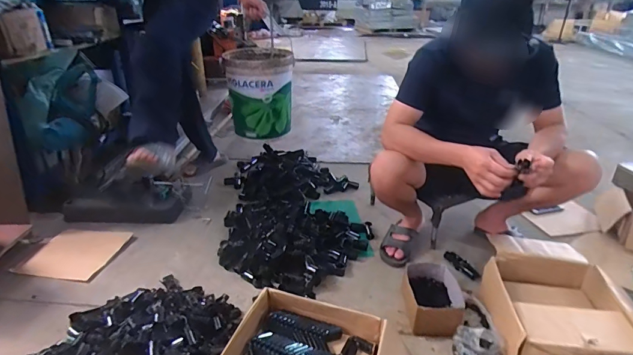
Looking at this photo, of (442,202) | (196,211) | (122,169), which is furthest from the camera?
(122,169)

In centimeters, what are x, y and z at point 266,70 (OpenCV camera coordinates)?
(-19.1, -41.4, 146.5)

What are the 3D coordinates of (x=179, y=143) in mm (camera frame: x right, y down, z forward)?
(-712, -177, 1980)

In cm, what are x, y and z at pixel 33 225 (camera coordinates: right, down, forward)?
(-99.9, 16.9, 134.2)

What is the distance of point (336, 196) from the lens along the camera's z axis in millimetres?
1745

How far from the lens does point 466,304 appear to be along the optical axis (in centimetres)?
112.2

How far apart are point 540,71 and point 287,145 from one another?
1.42 metres

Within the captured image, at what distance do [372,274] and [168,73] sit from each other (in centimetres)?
96.8

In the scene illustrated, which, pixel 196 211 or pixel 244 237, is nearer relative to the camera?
pixel 244 237

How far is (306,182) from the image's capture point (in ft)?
5.57

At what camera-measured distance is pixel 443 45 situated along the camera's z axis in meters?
1.11

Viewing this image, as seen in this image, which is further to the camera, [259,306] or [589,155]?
[589,155]

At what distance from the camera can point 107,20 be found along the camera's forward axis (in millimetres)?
1908

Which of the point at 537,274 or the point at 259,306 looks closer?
the point at 259,306

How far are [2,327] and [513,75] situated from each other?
1.61 meters

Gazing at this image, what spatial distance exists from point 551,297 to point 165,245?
4.168ft

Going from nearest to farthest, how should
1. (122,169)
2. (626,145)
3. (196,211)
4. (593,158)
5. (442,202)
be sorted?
(593,158) → (442,202) → (196,211) → (122,169) → (626,145)

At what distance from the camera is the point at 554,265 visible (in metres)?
1.12

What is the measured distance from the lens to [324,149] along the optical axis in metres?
2.21

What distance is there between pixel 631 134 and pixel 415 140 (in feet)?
5.75

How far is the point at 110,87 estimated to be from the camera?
1.45 meters

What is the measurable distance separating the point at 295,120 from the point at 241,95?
49.09 inches

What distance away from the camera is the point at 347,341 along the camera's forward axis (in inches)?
37.29
